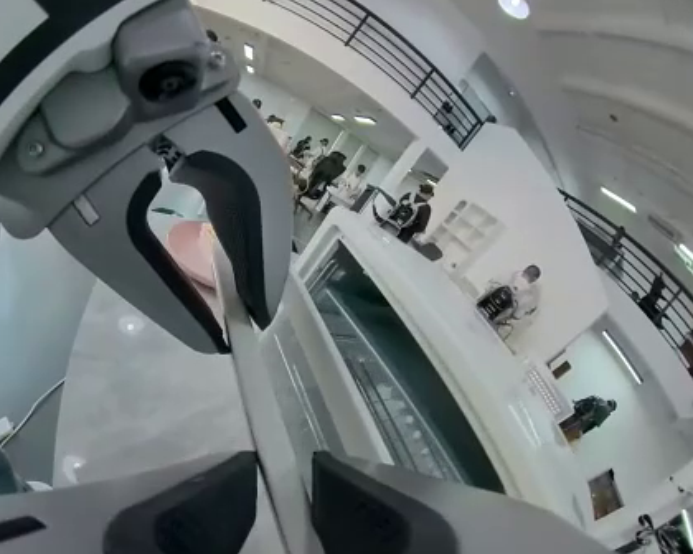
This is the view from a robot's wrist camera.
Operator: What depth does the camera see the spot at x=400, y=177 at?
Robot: 526.4 centimetres
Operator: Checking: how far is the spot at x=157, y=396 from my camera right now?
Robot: 22.1 centimetres
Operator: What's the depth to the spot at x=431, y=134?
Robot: 484.8 centimetres
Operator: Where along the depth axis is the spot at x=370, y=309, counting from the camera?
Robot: 29.3 centimetres
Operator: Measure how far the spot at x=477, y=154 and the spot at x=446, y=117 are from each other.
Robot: 98.2 centimetres
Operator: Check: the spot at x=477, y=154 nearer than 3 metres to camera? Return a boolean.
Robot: false
